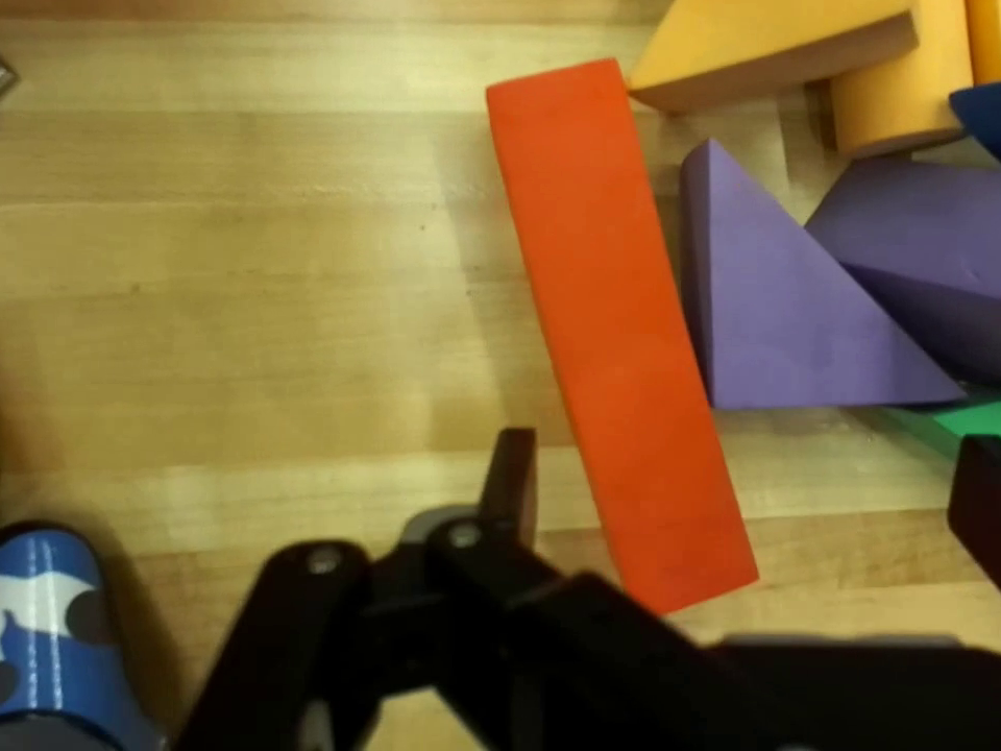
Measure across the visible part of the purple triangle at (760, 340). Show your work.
True size ≈ 5.1 cm
Edges: (707, 394), (838, 264)
Size in pixels = √((838 − 707)² + (394 − 264)²) = 185 px
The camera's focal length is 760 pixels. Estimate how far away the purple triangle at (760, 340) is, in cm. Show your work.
Depth = focal length × true size / size in pixels = 760 × 5.1 / 185 = 21.0 cm
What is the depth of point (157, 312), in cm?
22.7
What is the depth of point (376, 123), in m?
0.232
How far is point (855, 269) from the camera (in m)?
0.222
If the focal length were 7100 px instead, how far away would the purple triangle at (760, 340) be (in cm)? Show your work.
Depth = focal length × true size / size in pixels = 7100 × 5.1 / 185 = 195.7 cm
